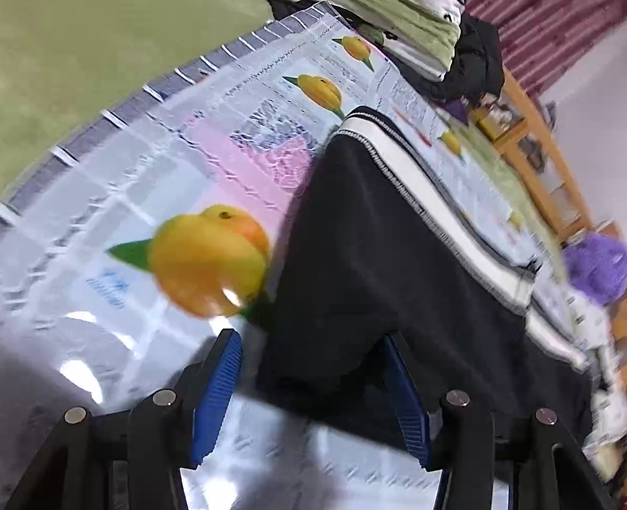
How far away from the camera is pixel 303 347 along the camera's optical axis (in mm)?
117

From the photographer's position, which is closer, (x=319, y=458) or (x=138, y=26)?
(x=319, y=458)

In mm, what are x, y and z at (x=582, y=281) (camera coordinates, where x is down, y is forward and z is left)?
(120, 1053, -1227)

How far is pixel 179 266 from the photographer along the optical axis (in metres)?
0.114

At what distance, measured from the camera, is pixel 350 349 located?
0.390 ft

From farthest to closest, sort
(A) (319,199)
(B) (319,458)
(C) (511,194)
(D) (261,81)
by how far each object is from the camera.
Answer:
(C) (511,194) → (D) (261,81) → (A) (319,199) → (B) (319,458)

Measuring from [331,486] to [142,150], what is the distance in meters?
0.170

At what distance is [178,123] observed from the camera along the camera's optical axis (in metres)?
0.151

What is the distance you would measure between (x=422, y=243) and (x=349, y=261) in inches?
4.02

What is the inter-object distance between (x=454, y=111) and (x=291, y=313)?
0.726m

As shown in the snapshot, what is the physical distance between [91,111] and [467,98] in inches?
30.28

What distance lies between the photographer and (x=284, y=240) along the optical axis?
0.158m

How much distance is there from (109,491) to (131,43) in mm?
254

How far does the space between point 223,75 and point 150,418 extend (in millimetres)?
224

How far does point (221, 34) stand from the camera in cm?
24.6

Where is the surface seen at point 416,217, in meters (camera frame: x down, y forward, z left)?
(-0.029, 0.233, -0.079)

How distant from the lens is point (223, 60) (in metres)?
0.215

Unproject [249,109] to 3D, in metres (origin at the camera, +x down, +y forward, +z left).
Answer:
(-0.099, 0.198, 0.044)

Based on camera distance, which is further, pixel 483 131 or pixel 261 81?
pixel 483 131

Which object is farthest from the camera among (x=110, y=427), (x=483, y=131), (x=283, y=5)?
(x=483, y=131)

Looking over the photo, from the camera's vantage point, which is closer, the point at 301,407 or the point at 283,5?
the point at 301,407

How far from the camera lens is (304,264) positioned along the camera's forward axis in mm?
141

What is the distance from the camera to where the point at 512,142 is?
3.184ft
